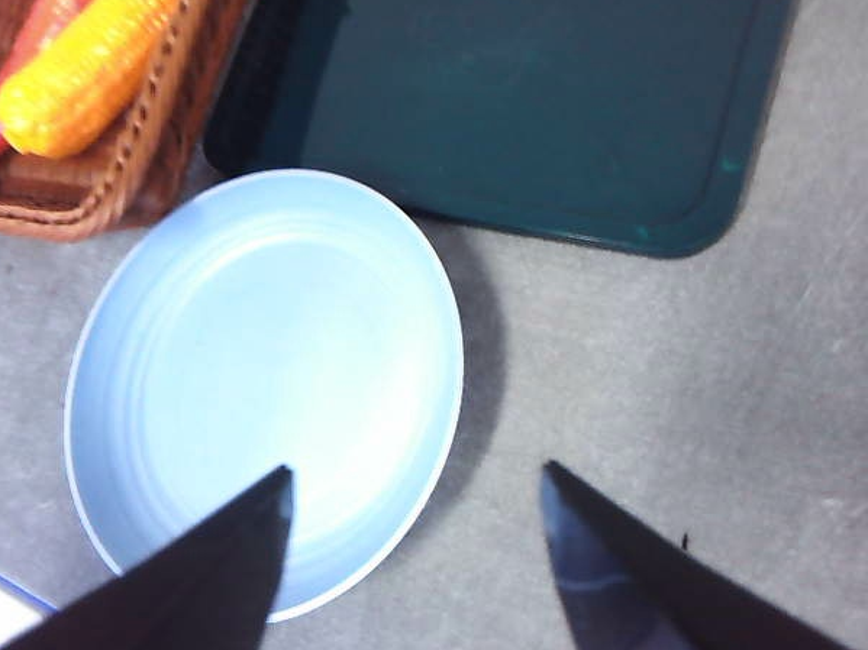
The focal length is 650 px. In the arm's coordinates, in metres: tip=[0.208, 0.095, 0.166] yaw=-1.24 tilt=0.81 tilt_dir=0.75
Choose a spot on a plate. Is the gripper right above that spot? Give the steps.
Plate: pixel (267, 374)
Where the gripper would land: (565, 528)
Offset right in the image ~ -0.134 m
Offset up in the image ~ 0.070 m
Image right, in the arm's axes = (cos(yaw), sin(yaw)) = (cos(-1.24), sin(-1.24)) = (0.325, -0.946)
Image up, in the arm's axes = (-sin(yaw), cos(yaw)) = (0.946, 0.325)
Move = offset right * image right + offset up * image up = -0.134 * (0.325, -0.946) + 0.070 * (0.946, 0.325) = (0.023, 0.150) m
Goal = tip + move = (0.208, 0.095) + (0.023, 0.150) = (0.231, 0.245) m
Distance to move = sqrt(0.023**2 + 0.150**2) = 0.152 m
Lined up (within 0.02 m)? 0.152 >= 0.02, so no
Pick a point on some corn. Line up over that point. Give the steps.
Corn: pixel (87, 61)
Where the gripper would land: (565, 528)
Offset right in the image ~ -0.216 m
Offset up in the image ~ 0.228 m
Image right, in the arm's axes = (cos(yaw), sin(yaw)) = (cos(-1.24), sin(-1.24)) = (0.325, -0.946)
Image up, in the arm's axes = (-sin(yaw), cos(yaw)) = (0.946, 0.325)
Move = offset right * image right + offset up * image up = -0.216 * (0.325, -0.946) + 0.228 * (0.946, 0.325) = (0.145, 0.278) m
Goal = tip + move = (0.208, 0.095) + (0.145, 0.278) = (0.353, 0.373) m
Distance to move = sqrt(0.145**2 + 0.278**2) = 0.314 m
Already lined up (within 0.02 m)? 0.314 >= 0.02, so no
